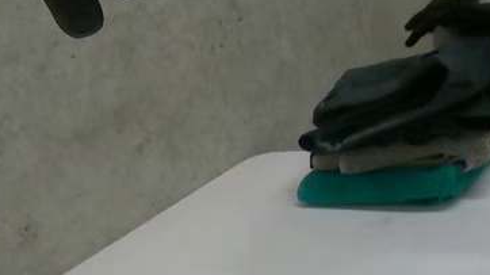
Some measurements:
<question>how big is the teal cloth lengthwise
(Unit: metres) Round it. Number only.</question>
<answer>0.21</answer>
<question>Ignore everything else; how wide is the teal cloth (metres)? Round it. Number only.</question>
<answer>0.05</answer>
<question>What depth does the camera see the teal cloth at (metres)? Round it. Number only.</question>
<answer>0.60</answer>
